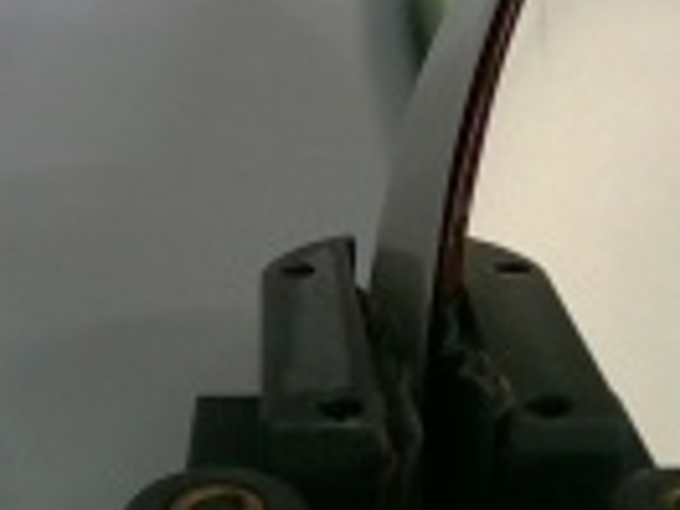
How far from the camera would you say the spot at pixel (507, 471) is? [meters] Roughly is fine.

0.08

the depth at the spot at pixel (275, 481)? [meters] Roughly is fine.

0.08

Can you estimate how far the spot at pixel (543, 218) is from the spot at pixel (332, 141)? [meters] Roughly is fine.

0.08

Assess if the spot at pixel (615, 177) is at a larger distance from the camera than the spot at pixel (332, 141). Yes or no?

no

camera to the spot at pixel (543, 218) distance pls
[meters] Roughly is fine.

0.17

